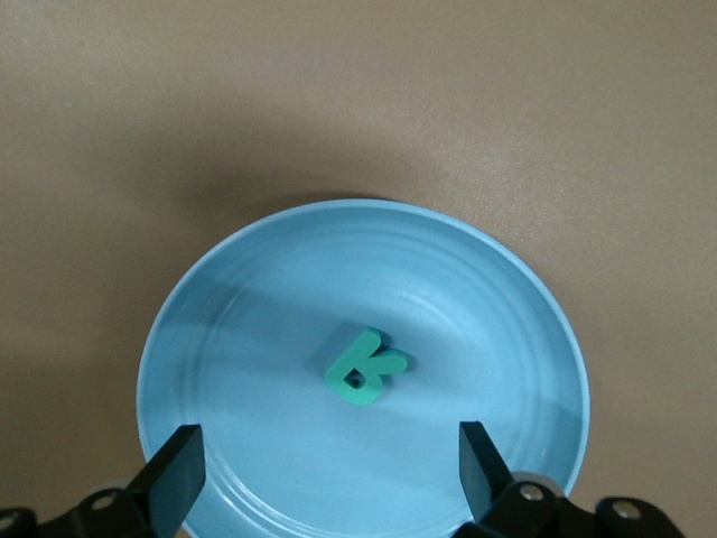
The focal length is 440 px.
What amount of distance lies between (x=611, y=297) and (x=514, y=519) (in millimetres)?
139

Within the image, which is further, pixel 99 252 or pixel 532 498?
pixel 99 252

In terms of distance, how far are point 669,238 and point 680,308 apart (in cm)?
3.4

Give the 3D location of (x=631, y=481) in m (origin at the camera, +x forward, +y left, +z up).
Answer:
(0.217, -0.137, -0.107)

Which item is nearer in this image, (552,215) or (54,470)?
(552,215)

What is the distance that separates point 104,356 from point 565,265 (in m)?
0.224

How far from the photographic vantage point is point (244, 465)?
216 mm

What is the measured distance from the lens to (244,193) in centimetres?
19.4

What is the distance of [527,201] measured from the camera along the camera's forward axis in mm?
192

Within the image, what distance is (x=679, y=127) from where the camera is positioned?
183 millimetres

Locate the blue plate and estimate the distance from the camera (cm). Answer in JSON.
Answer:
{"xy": [515, 337], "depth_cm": 19.6}

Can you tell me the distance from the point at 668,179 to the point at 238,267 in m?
0.191

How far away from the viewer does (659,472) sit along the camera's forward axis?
216 millimetres

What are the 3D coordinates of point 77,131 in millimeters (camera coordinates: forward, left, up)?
(190, 125, 62)

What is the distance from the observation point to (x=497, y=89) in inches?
7.19

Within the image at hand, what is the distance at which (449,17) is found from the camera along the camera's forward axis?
177 mm

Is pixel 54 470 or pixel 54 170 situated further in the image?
pixel 54 470

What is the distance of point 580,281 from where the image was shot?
19.8 centimetres
